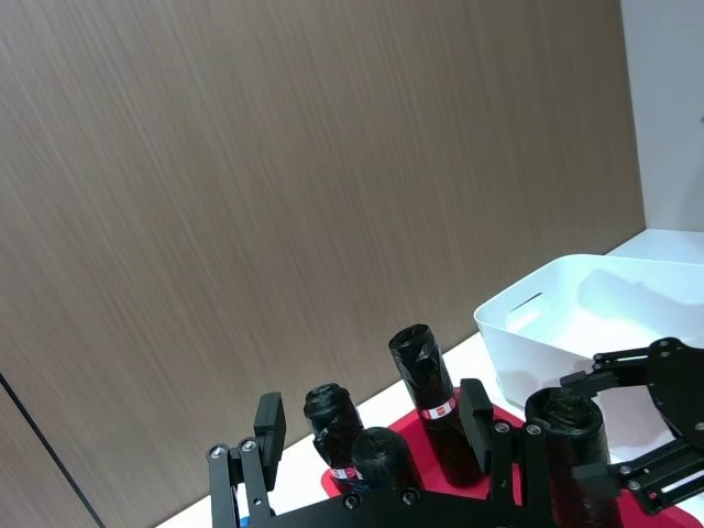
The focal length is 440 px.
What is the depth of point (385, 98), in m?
0.56
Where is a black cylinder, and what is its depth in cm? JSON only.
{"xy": [414, 347], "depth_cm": 39.0}
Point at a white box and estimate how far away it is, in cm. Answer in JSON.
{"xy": [583, 307], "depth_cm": 57.9}
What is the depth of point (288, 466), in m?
0.55
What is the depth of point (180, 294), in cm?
49.0
